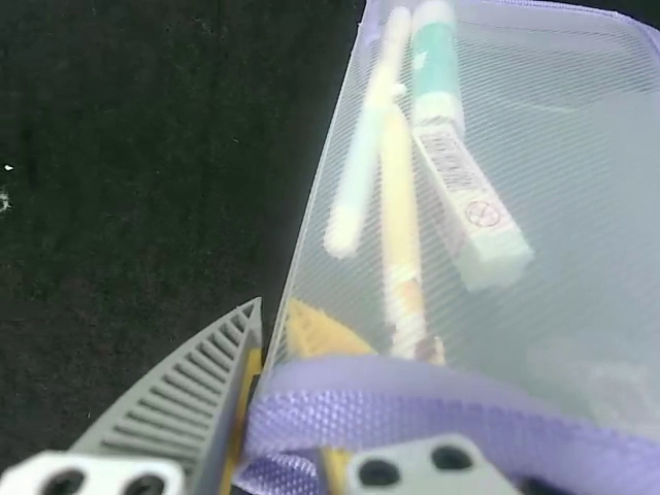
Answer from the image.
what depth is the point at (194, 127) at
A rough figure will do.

roughly 23 centimeters

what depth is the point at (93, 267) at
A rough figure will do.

roughly 24 centimeters

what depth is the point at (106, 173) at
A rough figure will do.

roughly 24 centimeters

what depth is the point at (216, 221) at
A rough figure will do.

roughly 24 centimeters

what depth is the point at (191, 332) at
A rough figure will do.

roughly 25 centimeters

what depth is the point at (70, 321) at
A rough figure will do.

roughly 25 centimeters

